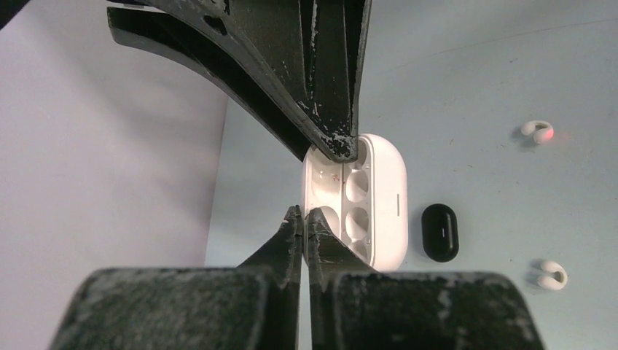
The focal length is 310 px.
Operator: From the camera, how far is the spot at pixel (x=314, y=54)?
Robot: Roughly 12.9 cm
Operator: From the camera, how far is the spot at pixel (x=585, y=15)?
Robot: Roughly 32.0 cm
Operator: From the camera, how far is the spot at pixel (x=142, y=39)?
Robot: Roughly 14.5 cm
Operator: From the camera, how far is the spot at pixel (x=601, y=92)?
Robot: Roughly 30.4 cm
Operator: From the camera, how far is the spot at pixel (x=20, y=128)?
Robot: Roughly 41.9 cm
